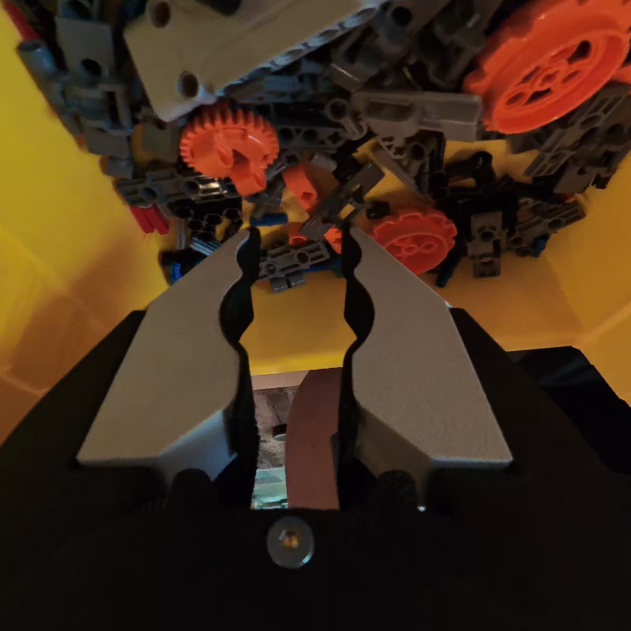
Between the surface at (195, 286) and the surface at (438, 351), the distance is 6 centimeters.
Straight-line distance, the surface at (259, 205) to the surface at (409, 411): 10 centimeters.
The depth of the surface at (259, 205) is 15 centimeters.
